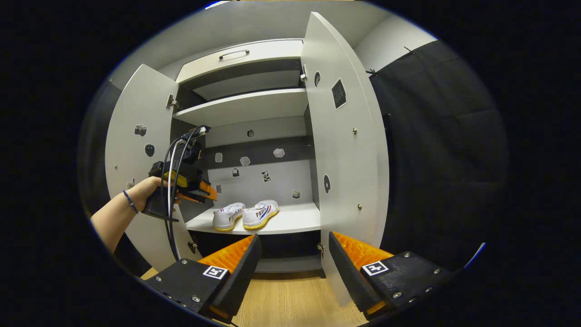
Quick one: depth of the surface at (x=333, y=189) (inches)? Round it. Tell me briefly.

The depth is 10 inches.

Quick one: depth of the surface at (x=225, y=147) (inches)? Round it. Tell me briefly.

The depth is 25 inches.

Quick one: depth of the surface at (x=222, y=120) (inches)? Round it. Tell me briefly.

The depth is 22 inches.

Quick one: depth of the surface at (x=303, y=252) (inches)? Round it. Tell me briefly.

The depth is 19 inches.

Quick one: depth of the surface at (x=289, y=112) (inches)? Round it. Tell me briefly.

The depth is 24 inches.

Quick one: depth of the surface at (x=376, y=142) (inches)? Round it. Tell me briefly.

The depth is 5 inches.

More than 10 inches between the camera and the surface at (x=270, y=114)?

Yep

